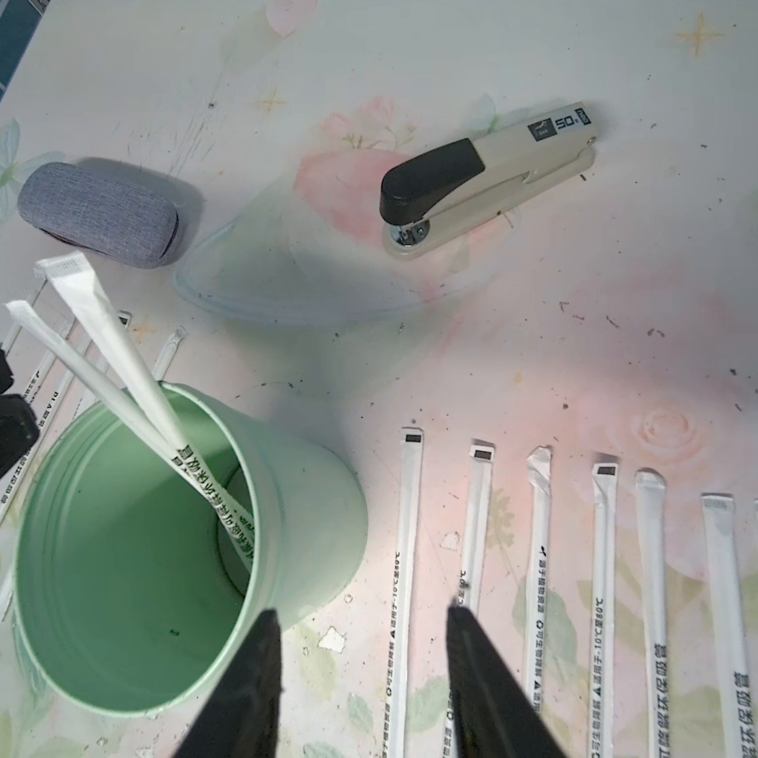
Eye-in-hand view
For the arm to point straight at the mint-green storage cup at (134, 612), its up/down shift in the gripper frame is 10.2 centimeters down.
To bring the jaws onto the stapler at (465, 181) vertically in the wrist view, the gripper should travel 5.5 centimeters up.
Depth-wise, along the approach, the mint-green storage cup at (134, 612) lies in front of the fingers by 7.9 centimeters.
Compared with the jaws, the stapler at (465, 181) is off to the right.
